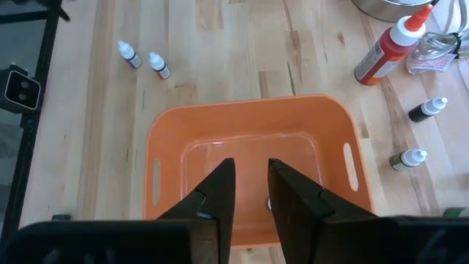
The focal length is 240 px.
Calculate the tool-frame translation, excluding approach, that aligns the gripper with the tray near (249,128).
0.009 m to the right; 0.045 m down
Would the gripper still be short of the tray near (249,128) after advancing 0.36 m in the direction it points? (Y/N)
N
